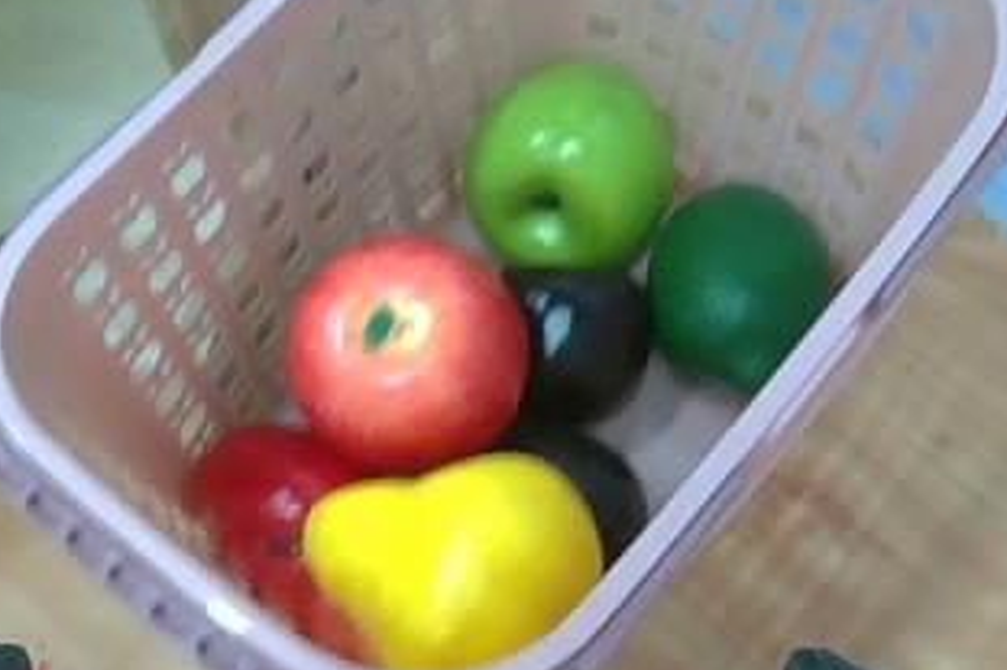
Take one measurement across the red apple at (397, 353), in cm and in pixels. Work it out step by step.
Actual size ≈ 7.6 cm
Edges: (291, 389), (519, 313)
Size in the image = √((519 − 291)² + (389 − 313)²) = 240 px
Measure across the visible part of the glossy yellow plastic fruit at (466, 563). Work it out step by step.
Actual size ≈ 8.3 cm
Edges: (329, 595), (597, 534)
Size in the image = √((597 − 329)² + (595 − 534)²) = 275 px
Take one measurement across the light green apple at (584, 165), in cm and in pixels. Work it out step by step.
Actual size ≈ 7.7 cm
Edges: (464, 165), (671, 165)
Size in the image = 671 − 464 = 207 px
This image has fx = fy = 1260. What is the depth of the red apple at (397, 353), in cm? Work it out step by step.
Distance from the camera = focal length × actual size / size in the image = 1260 × 7.6 / 240 = 39.9 cm
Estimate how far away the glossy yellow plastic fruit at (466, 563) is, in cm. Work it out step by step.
Distance from the camera = focal length × actual size / size in the image = 1260 × 8.3 / 275 = 38.0 cm
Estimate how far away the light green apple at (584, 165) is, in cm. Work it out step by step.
Distance from the camera = focal length × actual size / size in the image = 1260 × 7.7 / 207 = 46.9 cm
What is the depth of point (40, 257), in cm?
34.4
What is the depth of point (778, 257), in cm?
44.6
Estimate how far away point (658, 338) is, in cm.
46.5
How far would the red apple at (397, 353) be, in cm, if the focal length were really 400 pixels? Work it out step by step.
Distance from the camera = focal length × actual size / size in the image = 400 × 7.6 / 240 = 12.7 cm
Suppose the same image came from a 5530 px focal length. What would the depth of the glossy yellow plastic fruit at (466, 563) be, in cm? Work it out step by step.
Distance from the camera = focal length × actual size / size in the image = 5530 × 8.3 / 275 = 166.9 cm
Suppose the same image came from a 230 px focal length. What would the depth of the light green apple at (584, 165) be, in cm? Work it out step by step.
Distance from the camera = focal length × actual size / size in the image = 230 × 7.7 / 207 = 8.6 cm
